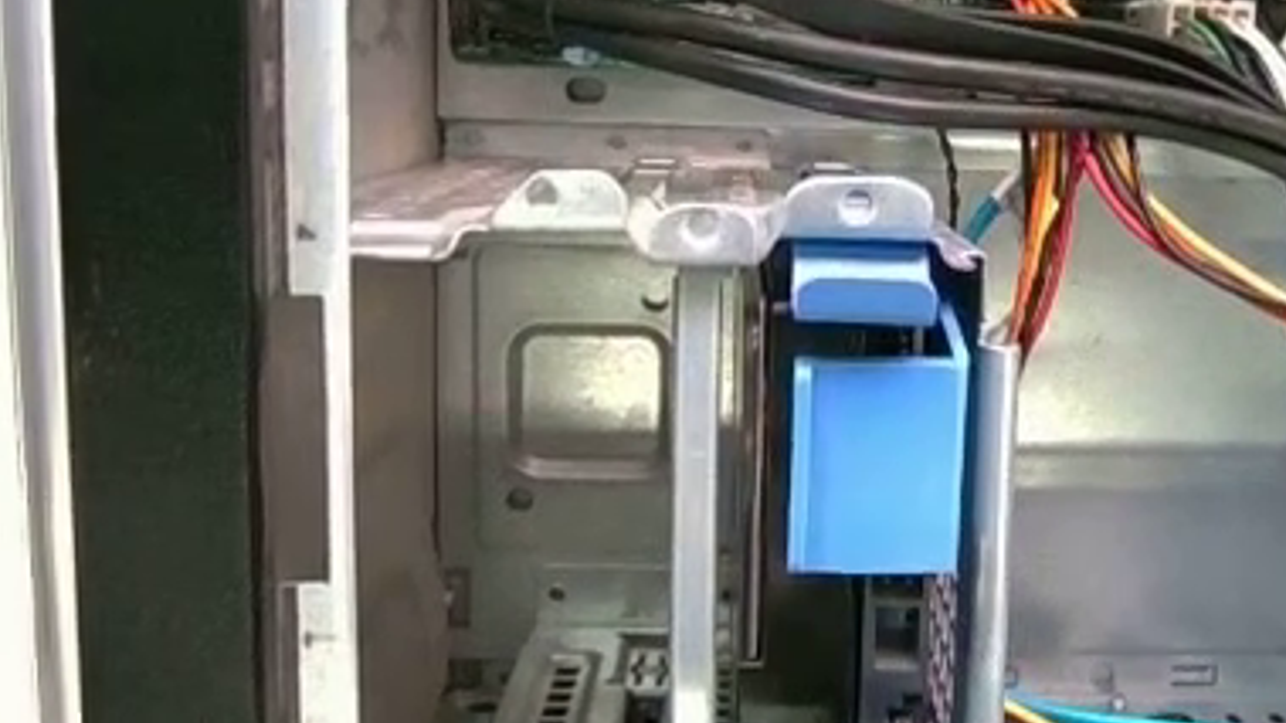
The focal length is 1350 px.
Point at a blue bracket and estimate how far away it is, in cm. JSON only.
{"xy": [883, 425], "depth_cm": 15.9}
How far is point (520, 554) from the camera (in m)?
0.314
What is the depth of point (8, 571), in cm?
30.9
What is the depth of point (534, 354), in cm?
31.0
